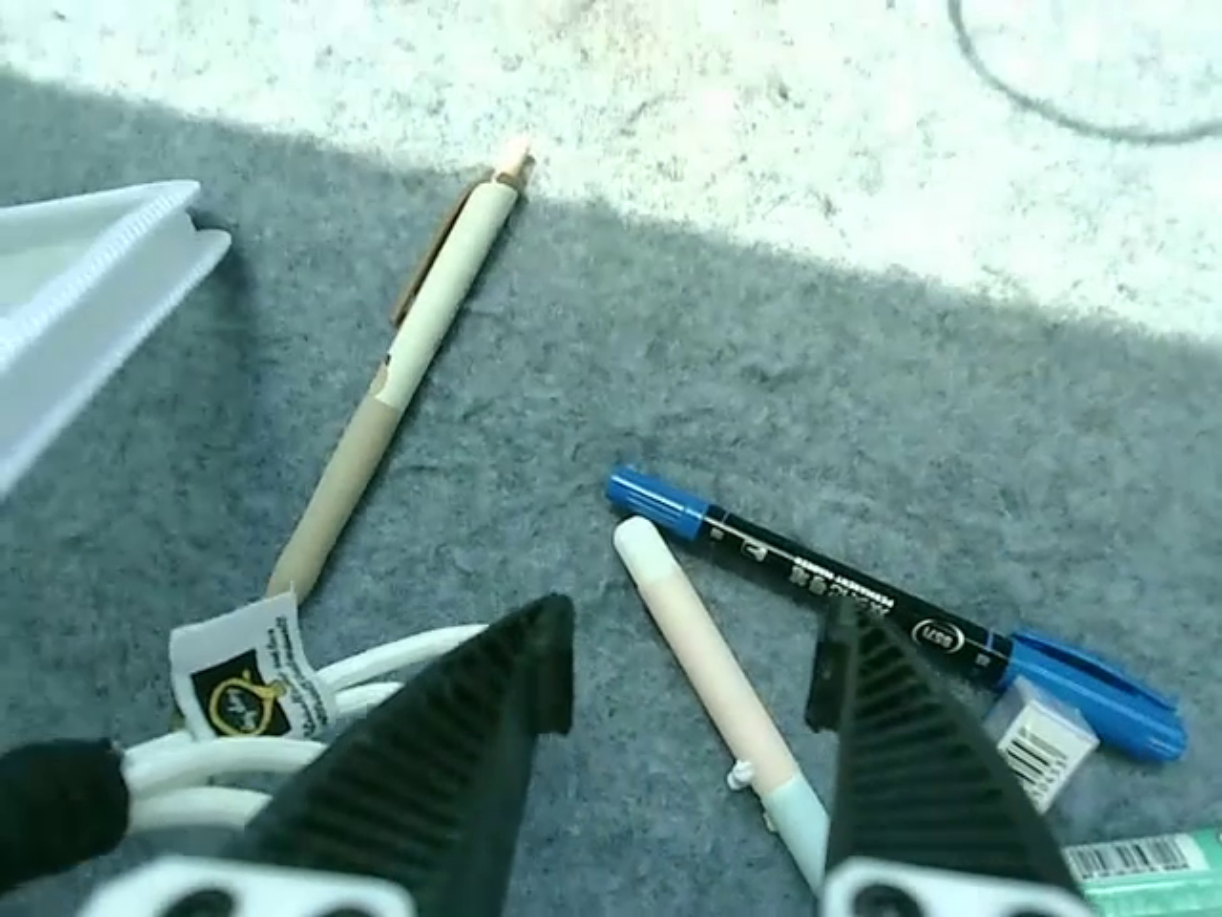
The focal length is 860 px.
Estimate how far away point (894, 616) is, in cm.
19.5
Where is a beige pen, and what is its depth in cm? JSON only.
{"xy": [430, 300], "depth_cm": 22.3}
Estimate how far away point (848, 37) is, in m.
0.220
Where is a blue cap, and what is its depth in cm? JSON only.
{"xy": [634, 491], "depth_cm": 20.9}
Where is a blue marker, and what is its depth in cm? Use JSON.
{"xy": [1131, 717], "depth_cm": 18.6}
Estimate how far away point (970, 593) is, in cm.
20.2
